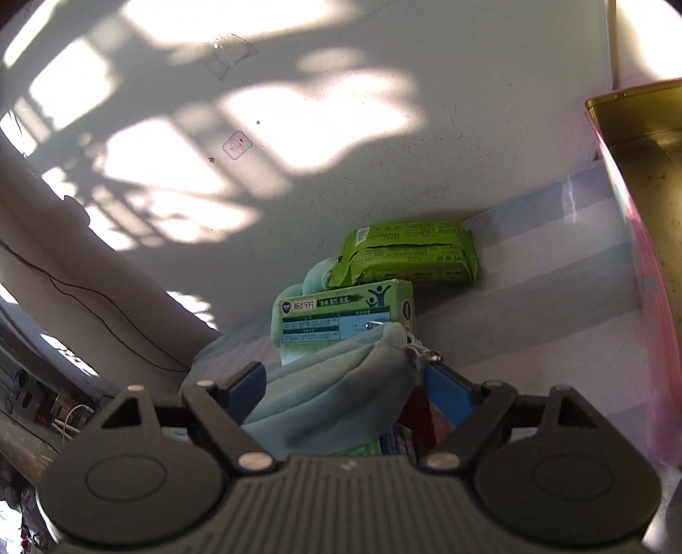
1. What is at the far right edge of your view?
It is an open container with a pink outside and a gold-coloured inside.
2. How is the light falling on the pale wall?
Bright, patchy sunlight with shadows
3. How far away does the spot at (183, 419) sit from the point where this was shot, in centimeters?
7.9cm
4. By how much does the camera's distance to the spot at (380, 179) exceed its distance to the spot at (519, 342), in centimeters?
12.1cm
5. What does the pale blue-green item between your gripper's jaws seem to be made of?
Soft fabric
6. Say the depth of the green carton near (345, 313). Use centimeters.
24.1cm
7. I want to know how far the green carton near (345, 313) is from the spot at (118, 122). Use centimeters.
36.1cm
